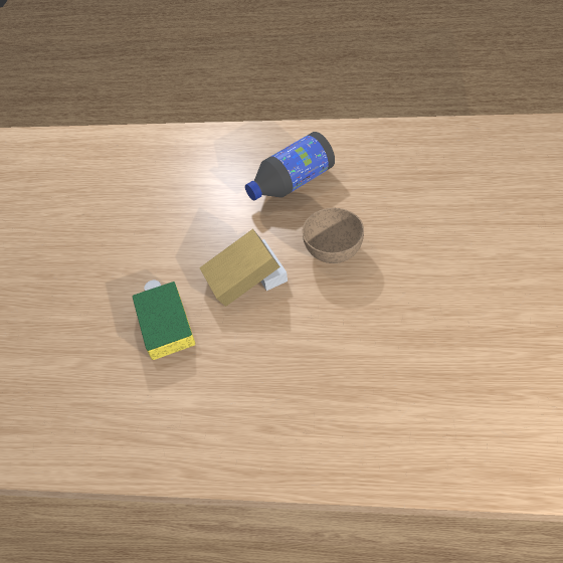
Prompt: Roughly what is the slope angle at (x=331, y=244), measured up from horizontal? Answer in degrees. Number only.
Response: 0

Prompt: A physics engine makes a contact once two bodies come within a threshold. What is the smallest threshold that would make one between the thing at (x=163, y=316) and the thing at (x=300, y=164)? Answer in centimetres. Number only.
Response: 20

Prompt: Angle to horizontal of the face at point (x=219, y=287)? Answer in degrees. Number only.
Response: 19

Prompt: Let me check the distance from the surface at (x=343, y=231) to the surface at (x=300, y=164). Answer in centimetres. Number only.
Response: 13

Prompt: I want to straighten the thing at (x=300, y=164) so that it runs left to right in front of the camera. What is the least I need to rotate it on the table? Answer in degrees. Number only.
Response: 38

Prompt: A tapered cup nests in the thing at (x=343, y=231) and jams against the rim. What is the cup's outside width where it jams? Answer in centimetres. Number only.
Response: 9

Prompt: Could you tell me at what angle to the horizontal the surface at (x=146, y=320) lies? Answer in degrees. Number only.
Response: 0

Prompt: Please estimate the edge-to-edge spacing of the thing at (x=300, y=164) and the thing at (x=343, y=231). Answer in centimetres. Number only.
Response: 8

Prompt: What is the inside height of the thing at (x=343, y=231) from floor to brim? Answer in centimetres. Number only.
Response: 4

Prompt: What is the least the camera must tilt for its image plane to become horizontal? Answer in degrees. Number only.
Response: 38

